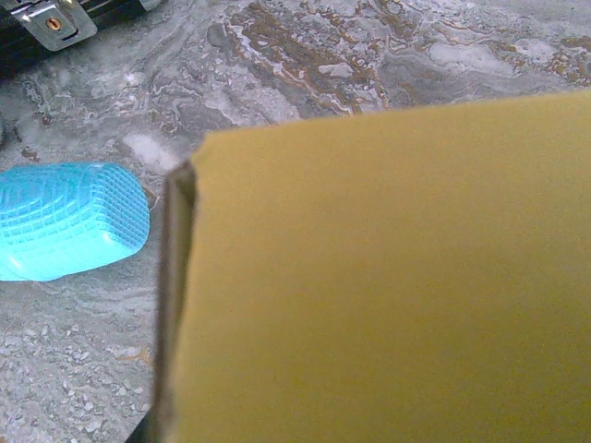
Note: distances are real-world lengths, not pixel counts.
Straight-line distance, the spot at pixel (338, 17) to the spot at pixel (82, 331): 19.1 centimetres.
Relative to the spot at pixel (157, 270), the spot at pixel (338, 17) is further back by 2.7 centimetres.
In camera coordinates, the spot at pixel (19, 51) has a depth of 17.4 centimetres.
